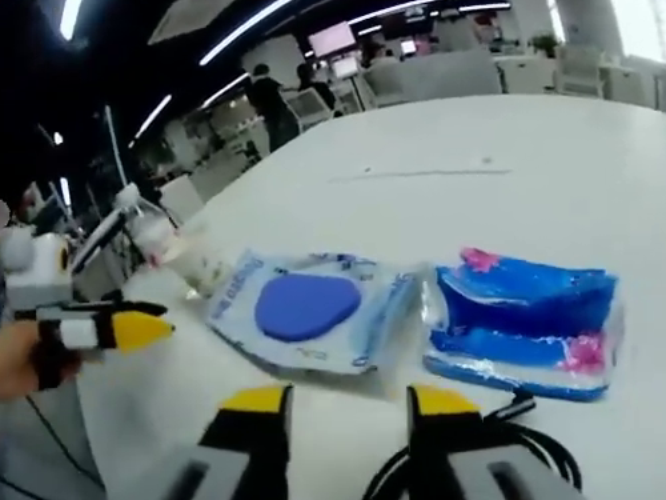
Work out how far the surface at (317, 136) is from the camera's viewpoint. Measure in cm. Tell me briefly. Estimated at 89.3 centimetres.
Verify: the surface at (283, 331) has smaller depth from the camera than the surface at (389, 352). No
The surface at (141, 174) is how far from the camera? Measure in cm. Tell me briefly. Around 64.7 centimetres.
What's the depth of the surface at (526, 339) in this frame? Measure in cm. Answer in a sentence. Its depth is about 14.3 centimetres.
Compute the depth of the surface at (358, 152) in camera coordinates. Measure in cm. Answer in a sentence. That's 57.0 centimetres.
